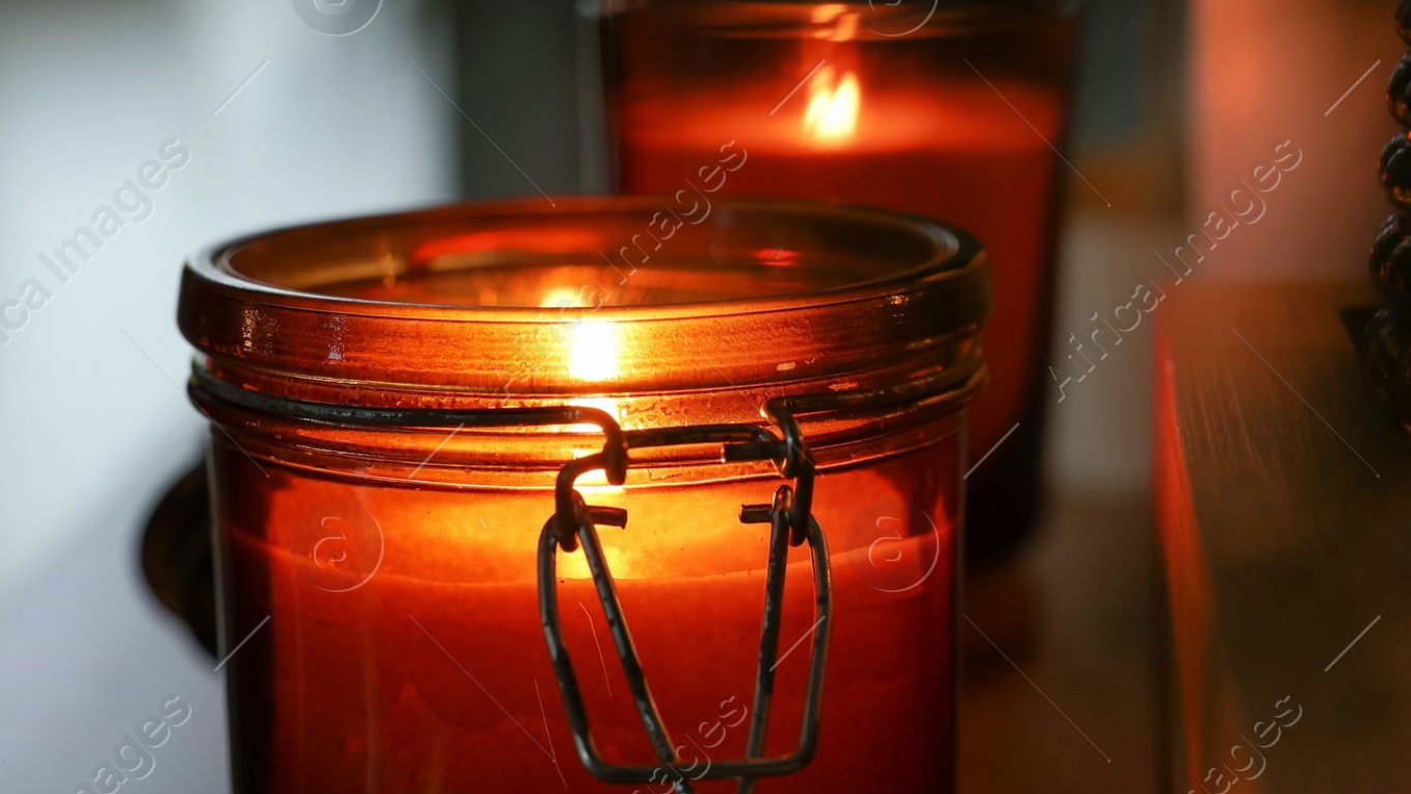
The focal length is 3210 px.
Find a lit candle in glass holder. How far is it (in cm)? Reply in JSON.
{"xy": [871, 142], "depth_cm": 49.7}
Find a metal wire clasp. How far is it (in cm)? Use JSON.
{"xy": [784, 538], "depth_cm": 34.0}
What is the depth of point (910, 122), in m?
0.50
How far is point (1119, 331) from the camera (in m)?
0.60
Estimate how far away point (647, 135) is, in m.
0.51
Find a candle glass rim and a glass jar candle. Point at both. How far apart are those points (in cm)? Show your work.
Candle glass rim: pixel (649, 338), depth ≈ 34.2 cm
Glass jar candle: pixel (592, 648), depth ≈ 34.9 cm
Difference across the image ≈ 3.4 cm
Depth difference = 34.9 - 34.2 = 0.7 cm
Total distance = sqrt(difference across the image^2 + depth difference^2) = sqrt(3.4^2 + 0.7^2) = 3.5 cm
